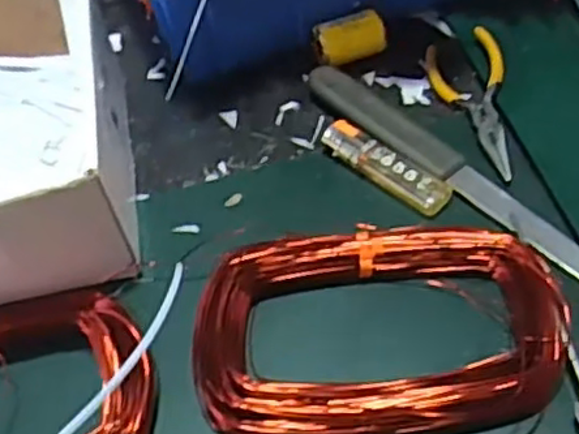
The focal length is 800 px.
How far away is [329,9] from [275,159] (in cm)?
11.8

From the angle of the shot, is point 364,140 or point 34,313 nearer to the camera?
point 34,313

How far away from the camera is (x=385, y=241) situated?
42.0cm

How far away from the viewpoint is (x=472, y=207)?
45.3cm

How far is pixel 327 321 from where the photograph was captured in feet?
1.362

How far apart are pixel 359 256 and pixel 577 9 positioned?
0.875 ft

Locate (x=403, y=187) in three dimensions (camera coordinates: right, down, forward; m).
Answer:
(0.066, -0.017, 0.461)

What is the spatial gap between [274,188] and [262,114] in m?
0.066

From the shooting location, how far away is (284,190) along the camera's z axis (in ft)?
1.579

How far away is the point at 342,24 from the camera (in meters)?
0.523

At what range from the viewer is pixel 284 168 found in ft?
1.621

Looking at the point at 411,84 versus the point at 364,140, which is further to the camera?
the point at 411,84

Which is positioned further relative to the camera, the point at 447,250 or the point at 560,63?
the point at 560,63

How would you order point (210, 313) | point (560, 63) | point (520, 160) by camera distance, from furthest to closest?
point (560, 63)
point (520, 160)
point (210, 313)

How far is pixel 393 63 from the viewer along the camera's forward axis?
551 mm

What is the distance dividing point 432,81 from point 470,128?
5.0 cm

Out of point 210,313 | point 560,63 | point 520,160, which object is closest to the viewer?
point 210,313

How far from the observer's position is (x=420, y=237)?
416 mm

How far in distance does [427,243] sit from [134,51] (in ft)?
0.913

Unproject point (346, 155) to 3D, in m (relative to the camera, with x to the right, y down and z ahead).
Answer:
(0.034, -0.037, 0.479)

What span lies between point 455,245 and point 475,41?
187mm

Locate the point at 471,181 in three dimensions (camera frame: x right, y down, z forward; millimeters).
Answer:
(107, -21, 462)

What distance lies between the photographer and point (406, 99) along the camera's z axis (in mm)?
524
